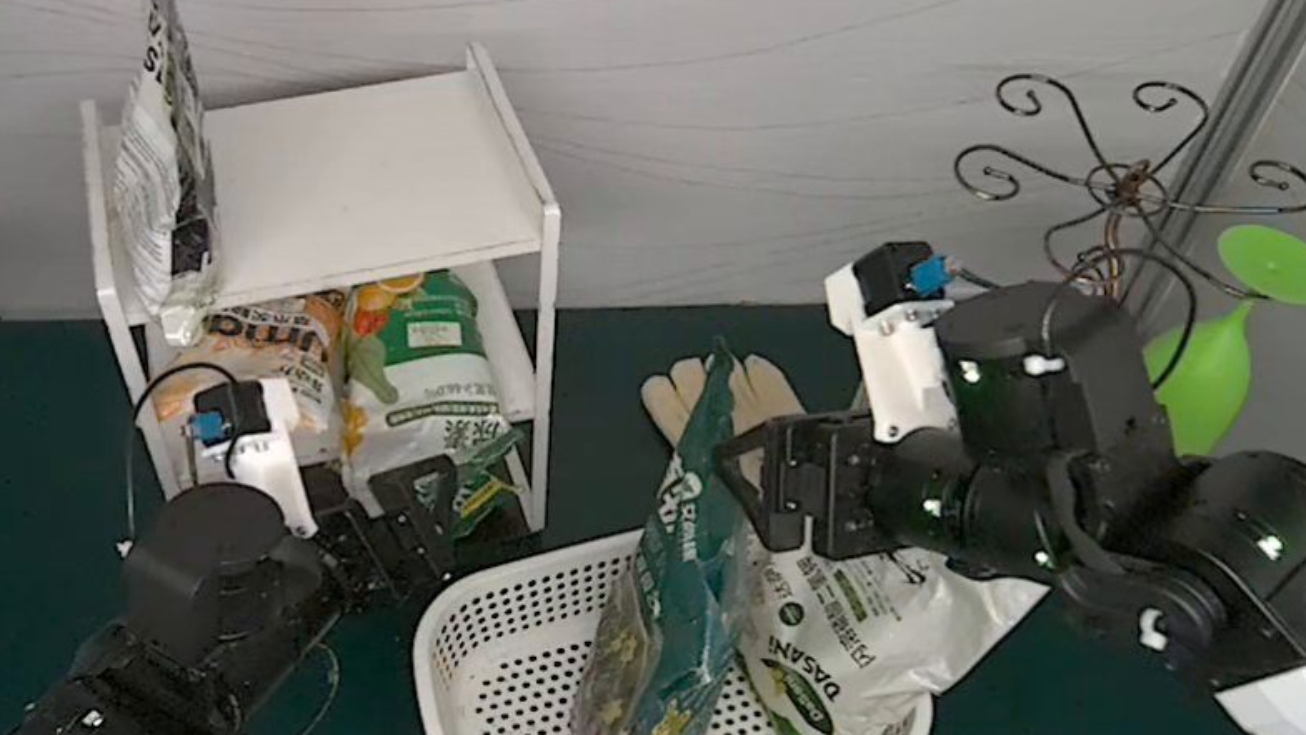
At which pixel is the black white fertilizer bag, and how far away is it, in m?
(167, 229), 0.690 m
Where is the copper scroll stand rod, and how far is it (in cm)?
(1050, 149), 90.5 cm
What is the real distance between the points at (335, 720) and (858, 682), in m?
0.390
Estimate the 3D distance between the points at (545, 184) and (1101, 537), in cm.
43.9
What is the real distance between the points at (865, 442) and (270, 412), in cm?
31.1
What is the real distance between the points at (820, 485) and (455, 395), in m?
0.380
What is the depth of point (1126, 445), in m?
0.472
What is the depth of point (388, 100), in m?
0.915
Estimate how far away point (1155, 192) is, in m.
0.878
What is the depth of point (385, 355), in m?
0.908
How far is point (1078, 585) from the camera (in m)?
0.459
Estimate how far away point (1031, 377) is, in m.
0.459
